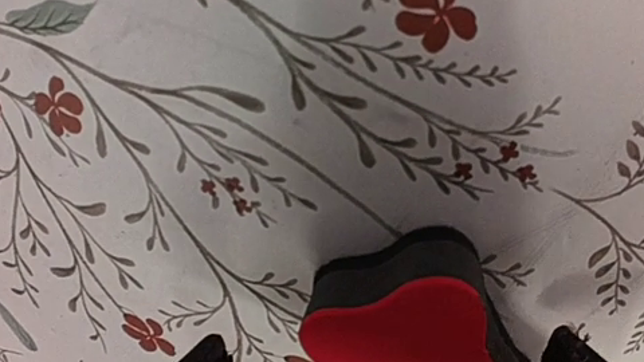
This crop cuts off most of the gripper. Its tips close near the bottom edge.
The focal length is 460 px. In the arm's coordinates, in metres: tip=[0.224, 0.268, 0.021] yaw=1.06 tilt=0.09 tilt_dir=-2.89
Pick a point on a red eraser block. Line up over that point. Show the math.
Red eraser block: at (400, 321)
Spot straight below the gripper: (386, 357)
Error right in the image ≈ 0.003 m
Error up in the image ≈ 0.017 m
Image right, in the arm's axes = (cos(yaw), sin(yaw)) = (cos(1.06), sin(1.06)) = (0.489, 0.872)
Image up, in the arm's axes = (-sin(yaw), cos(yaw)) = (-0.872, 0.489)
Move = error right · image right + error up · image up = 0.003 · (0.489, 0.872) + 0.017 · (-0.872, 0.489) = (-0.013, 0.011) m
Target = tip + move = (0.224, 0.268) + (-0.013, 0.011) = (0.211, 0.279) m
Distance to move = √((-0.013)² + 0.011²) = 0.017 m
Lined up already (within 0.02 m)? 0.017 < 0.02, so yes
